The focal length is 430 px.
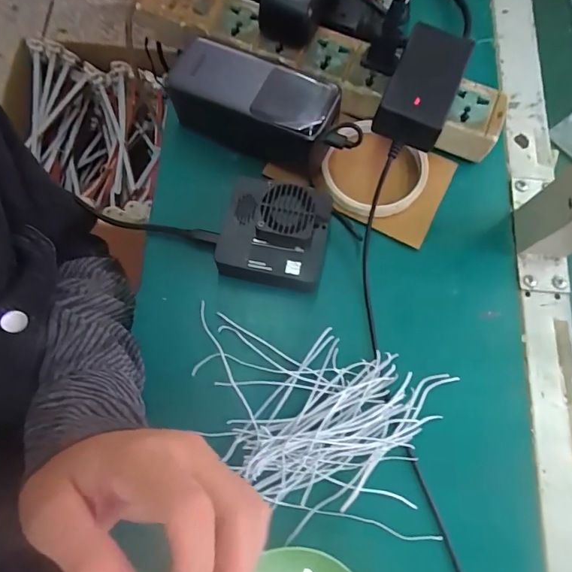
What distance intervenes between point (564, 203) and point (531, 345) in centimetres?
11.0

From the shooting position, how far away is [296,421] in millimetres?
304

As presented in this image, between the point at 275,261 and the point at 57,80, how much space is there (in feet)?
3.21

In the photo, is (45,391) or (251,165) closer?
(45,391)

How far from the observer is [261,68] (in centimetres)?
32.8

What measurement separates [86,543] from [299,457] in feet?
0.50

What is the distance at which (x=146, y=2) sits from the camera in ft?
1.19

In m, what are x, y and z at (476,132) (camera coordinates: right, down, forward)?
(0.151, -0.121, 0.339)

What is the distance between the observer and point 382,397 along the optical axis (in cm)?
30.5

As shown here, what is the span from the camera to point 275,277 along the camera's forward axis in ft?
1.03

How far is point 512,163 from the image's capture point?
0.38 meters

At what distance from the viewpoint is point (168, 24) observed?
0.36 meters

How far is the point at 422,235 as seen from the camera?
1.137 ft

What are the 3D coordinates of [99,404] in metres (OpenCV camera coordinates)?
(-0.108, 0.068, 0.249)

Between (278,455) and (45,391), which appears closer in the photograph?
(45,391)

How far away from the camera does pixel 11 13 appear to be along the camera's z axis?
1308 mm

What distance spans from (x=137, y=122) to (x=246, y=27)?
0.82m

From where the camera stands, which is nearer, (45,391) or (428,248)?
(45,391)

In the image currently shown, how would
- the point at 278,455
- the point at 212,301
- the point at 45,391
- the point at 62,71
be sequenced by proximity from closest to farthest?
the point at 45,391 < the point at 278,455 < the point at 212,301 < the point at 62,71

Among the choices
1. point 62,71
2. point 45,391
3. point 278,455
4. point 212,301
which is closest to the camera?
point 45,391

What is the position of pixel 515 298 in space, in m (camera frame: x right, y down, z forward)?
(0.182, 0.010, 0.342)

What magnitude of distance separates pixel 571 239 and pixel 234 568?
30.4cm

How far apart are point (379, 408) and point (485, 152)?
0.23 meters
